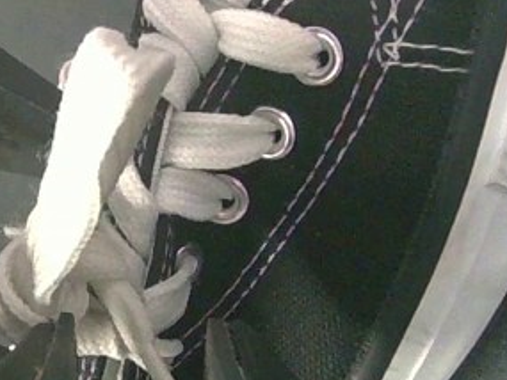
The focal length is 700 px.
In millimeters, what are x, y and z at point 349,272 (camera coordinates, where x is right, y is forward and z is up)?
(14, 115, -13)

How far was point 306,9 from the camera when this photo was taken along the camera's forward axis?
4.40 inches

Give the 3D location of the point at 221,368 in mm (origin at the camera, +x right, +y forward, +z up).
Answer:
(-4, 83, -20)

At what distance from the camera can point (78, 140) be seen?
82 millimetres

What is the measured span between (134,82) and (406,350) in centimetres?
6.3

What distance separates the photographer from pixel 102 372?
11.5cm

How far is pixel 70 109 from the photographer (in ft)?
0.269

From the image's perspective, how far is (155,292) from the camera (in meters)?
0.117

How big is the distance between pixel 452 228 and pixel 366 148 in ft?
0.054

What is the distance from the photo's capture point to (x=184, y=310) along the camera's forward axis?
4.97 inches

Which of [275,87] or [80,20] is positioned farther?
[80,20]

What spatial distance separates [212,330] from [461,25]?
0.054 metres

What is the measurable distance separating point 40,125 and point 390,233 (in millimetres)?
55

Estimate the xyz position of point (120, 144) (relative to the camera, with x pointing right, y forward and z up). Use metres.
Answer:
(-0.016, 0.081, 0.005)

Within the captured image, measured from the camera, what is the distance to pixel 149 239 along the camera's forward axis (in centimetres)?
11.8

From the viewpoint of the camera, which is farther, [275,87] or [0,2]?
[0,2]

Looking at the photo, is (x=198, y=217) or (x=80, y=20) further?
(x=80, y=20)

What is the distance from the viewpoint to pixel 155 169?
0.118 metres

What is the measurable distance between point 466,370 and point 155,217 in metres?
0.059

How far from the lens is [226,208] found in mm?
130

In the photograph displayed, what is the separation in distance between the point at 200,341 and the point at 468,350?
0.145 feet

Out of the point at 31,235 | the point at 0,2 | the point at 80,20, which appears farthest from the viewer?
the point at 0,2

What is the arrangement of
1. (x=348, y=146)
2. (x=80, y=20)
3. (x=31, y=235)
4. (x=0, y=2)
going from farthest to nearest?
(x=0, y=2)
(x=80, y=20)
(x=348, y=146)
(x=31, y=235)
